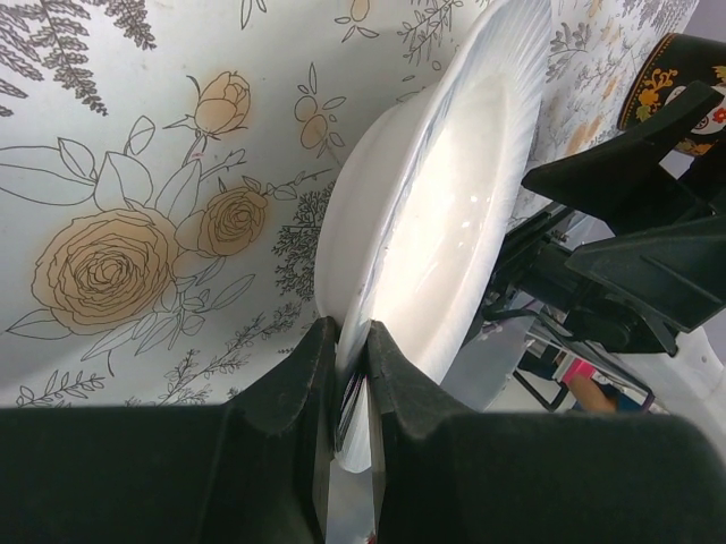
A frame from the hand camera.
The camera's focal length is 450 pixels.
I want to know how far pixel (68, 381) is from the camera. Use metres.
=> 0.135
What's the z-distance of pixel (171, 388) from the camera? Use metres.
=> 0.171
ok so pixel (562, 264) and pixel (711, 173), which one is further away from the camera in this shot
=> pixel (562, 264)
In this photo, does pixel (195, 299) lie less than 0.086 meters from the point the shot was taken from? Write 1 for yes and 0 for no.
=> 0
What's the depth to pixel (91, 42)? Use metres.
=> 0.095
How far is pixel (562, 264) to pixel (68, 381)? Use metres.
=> 0.430
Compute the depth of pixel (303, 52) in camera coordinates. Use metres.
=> 0.137
